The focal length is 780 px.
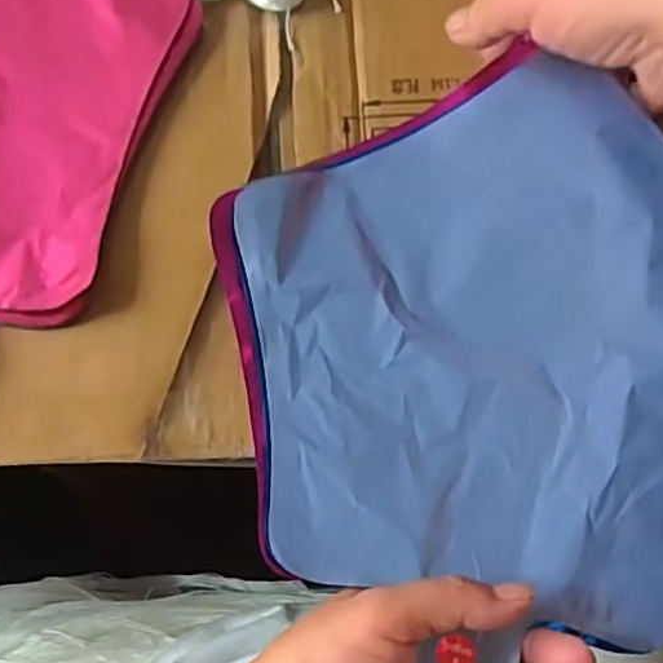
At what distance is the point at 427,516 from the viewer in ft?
1.01

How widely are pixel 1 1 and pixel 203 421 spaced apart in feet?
0.72

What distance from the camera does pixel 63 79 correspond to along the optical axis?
361 mm

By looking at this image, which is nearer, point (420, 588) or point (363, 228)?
point (420, 588)

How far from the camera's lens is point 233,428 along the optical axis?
321 millimetres

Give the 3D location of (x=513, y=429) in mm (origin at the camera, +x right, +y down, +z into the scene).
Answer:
(74, 41, 325)

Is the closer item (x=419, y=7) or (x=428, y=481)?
(x=428, y=481)

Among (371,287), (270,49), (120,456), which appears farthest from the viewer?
(270,49)

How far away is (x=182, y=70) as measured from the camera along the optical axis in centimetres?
37.2

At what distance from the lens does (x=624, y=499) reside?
31.6 centimetres

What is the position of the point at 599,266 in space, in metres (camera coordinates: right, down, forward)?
(0.109, -0.024, 0.344)

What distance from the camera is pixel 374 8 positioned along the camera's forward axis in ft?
1.28

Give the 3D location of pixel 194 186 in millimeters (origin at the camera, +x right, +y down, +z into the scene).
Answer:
(-61, -62, 352)

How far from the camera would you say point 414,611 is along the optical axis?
265 mm

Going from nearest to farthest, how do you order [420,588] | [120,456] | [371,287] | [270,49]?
1. [420,588]
2. [120,456]
3. [371,287]
4. [270,49]

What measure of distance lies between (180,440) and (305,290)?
0.269ft

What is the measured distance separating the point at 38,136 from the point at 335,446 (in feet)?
0.62

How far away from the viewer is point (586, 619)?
0.30 meters

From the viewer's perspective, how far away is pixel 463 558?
0.996 feet

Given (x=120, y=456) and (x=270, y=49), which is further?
(x=270, y=49)

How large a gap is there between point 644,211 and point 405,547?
0.17 metres

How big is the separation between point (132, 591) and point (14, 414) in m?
0.24

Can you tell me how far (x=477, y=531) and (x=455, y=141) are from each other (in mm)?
170
